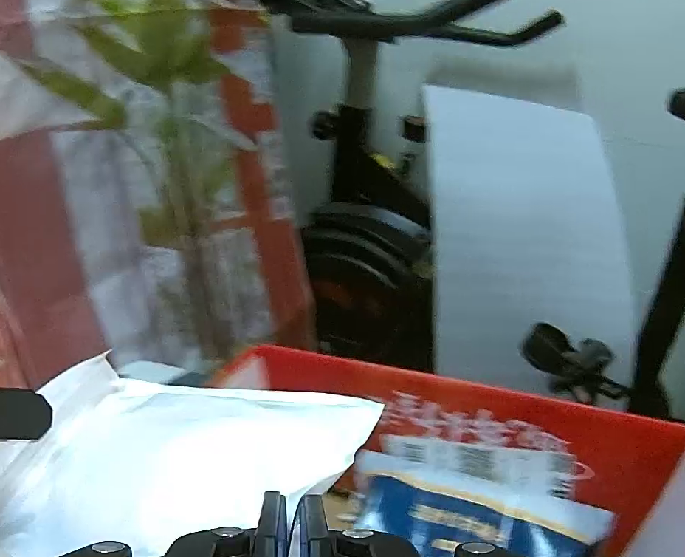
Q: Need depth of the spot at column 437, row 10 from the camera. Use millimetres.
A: 583
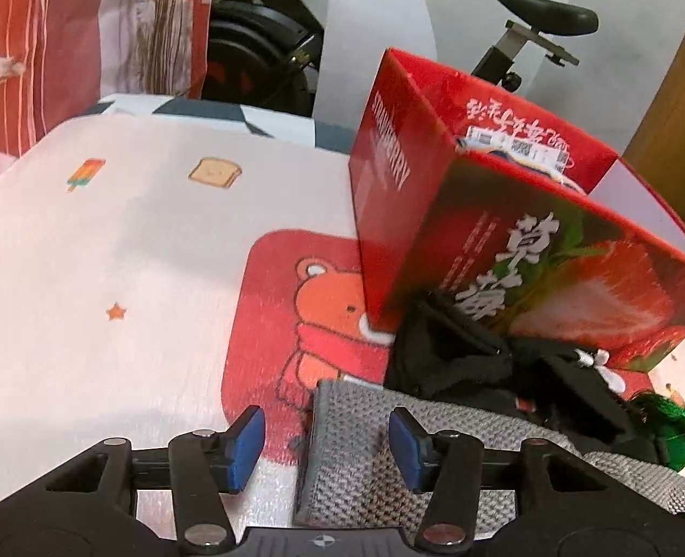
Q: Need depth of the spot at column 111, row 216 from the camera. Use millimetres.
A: 261
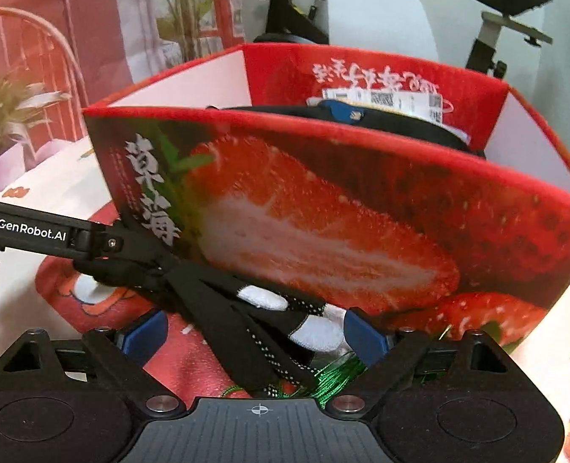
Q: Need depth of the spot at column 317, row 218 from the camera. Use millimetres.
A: 146
